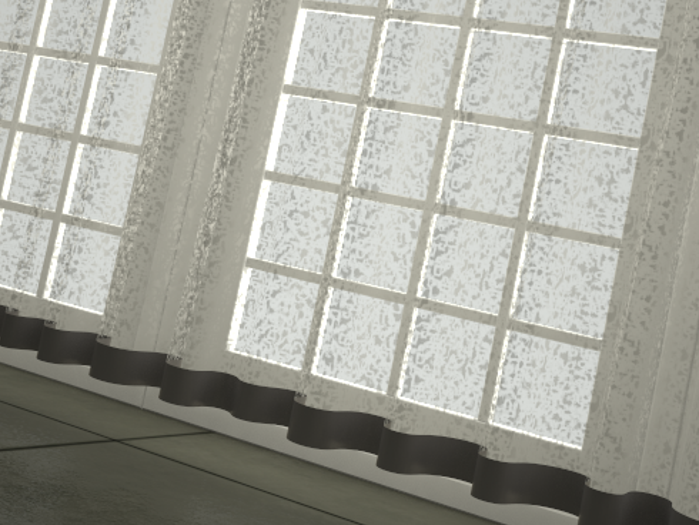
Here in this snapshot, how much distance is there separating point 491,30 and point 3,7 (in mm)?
1012

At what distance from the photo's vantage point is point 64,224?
2236 millimetres

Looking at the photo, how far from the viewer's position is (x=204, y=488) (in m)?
1.93

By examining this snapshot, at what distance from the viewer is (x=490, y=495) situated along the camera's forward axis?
1772 millimetres

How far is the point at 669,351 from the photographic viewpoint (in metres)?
1.76

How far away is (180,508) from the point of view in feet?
5.83

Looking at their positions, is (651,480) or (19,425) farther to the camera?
(19,425)

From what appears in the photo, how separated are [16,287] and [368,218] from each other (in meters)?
0.70

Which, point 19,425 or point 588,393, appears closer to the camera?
point 588,393

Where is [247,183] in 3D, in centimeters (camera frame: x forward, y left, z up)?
(201, 16, 13)

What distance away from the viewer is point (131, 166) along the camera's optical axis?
219 cm

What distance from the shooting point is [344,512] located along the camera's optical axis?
1.97 meters

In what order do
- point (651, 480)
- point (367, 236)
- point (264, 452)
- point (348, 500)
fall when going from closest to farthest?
point (651, 480)
point (367, 236)
point (348, 500)
point (264, 452)

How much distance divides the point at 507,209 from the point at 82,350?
0.80m

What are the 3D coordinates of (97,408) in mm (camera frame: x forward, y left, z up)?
(2376, 467, -268)

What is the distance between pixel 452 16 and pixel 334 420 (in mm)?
641

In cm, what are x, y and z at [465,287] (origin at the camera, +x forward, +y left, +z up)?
(187, -17, -4)

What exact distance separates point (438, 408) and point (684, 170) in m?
0.50

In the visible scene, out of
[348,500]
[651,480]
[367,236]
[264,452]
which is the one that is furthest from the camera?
[264,452]

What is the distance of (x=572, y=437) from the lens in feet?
5.98

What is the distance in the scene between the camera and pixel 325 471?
88.7 inches

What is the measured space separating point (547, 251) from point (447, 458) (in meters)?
0.35

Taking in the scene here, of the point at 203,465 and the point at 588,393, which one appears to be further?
the point at 203,465
